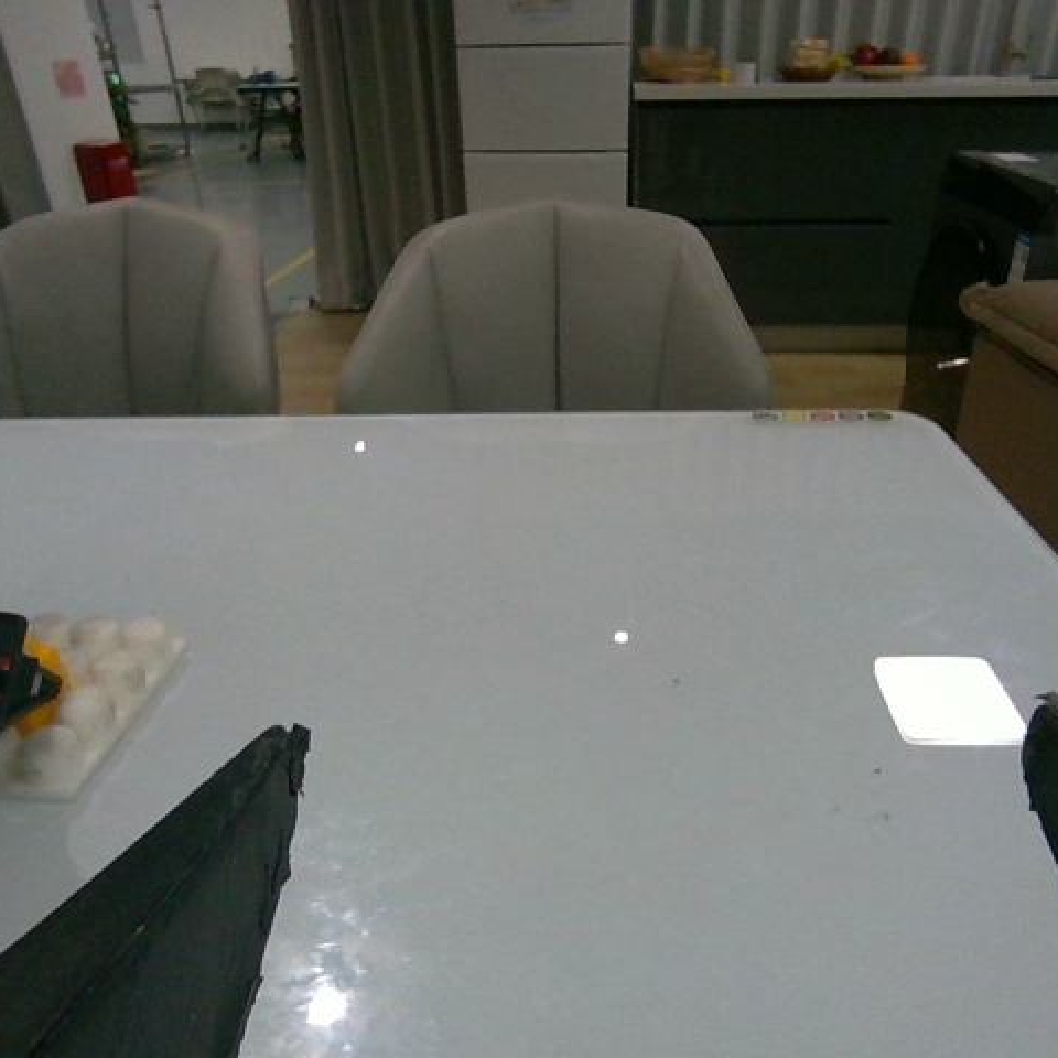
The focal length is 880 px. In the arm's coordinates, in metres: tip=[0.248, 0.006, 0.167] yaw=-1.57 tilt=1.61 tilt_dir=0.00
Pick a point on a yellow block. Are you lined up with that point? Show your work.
Yellow block: at (47, 686)
Going straight down, the gripper lands: below the picture
Gap right in the picture ≈ -0.278 m
Gap up in the picture ≈ 0.287 m
Picture right, in the arm's axes = (cos(yaw), sin(yaw)) = (cos(-1.57), sin(-1.57)) = (0.001, -1.000)
Picture up, in the arm's axes = (-sin(yaw), cos(yaw)) = (1.000, 0.001)
Move = gap right * picture right + gap up * picture up = -0.278 * (0.001, -1.000) + 0.287 * (1.000, 0.001) = (0.287, 0.278) m
Goal = tip + move = (0.248, 0.006) + (0.287, 0.278) = (0.535, 0.284) m
Distance to move = sqrt(0.287^2 + 0.278^2) = 0.400 m
Lined up (within 0.02 m)? 0.400 >= 0.02, so no
